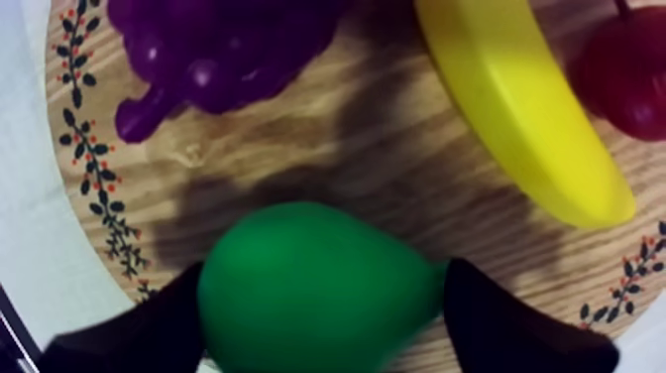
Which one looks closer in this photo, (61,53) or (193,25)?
(193,25)

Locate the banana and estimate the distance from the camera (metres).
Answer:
(526, 110), 0.090 metres

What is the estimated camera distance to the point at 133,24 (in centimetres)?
7.7

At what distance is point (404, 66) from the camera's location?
122 millimetres

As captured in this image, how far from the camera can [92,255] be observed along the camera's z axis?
0.513 ft

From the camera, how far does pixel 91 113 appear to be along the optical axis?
0.127m

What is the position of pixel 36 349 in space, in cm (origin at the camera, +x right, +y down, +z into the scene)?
(-21.8, 11.4, 18.9)

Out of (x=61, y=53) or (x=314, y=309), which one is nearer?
(x=314, y=309)

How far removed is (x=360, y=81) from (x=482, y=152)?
0.159 feet

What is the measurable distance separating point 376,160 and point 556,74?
0.066m

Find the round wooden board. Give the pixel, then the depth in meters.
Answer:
(297, 149), 0.132 meters

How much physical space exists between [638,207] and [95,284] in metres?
0.253

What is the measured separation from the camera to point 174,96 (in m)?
0.094

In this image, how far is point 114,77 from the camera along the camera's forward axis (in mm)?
123

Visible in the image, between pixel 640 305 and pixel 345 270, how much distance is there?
14.1 cm

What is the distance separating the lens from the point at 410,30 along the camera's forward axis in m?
0.119

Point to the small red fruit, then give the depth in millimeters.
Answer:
(624, 80), 88 millimeters

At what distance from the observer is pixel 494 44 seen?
0.087 meters

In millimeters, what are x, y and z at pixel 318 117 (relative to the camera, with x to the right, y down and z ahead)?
(-9, -24, 129)

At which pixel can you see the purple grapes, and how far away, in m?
(218,50), 0.084 m

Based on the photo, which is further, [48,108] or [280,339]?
[48,108]
